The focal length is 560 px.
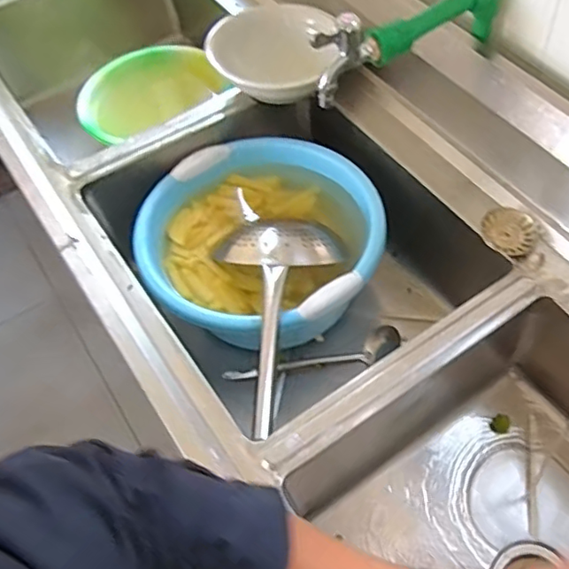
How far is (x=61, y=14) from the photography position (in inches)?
47.69

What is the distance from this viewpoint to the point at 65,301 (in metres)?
1.72

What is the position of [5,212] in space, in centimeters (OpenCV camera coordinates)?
(-83.7, -20.3, 187.8)

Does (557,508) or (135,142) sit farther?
(135,142)

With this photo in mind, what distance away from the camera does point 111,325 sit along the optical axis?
709 mm

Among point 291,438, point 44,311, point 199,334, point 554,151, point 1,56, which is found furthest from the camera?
point 44,311

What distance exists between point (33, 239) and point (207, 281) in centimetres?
116.9

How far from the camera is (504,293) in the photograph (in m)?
0.66

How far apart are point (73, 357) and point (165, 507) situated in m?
1.57

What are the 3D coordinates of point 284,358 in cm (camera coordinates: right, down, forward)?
(0.1, 11.5, 85.6)

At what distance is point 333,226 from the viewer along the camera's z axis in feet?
3.04

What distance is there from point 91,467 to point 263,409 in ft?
1.10

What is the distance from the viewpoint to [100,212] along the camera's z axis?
86.6 centimetres

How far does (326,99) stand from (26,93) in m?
0.81

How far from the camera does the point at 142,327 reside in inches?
28.10

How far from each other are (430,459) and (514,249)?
0.30 metres

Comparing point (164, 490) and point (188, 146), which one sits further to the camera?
point (188, 146)

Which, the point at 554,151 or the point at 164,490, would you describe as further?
the point at 554,151

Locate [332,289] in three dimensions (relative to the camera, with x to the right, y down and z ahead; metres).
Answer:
(0.064, 0.009, 0.747)

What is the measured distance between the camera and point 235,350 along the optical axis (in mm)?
892

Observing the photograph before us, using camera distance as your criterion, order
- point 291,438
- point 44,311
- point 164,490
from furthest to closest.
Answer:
1. point 44,311
2. point 291,438
3. point 164,490

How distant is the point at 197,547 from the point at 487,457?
0.54 metres

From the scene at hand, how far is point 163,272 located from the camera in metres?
0.82
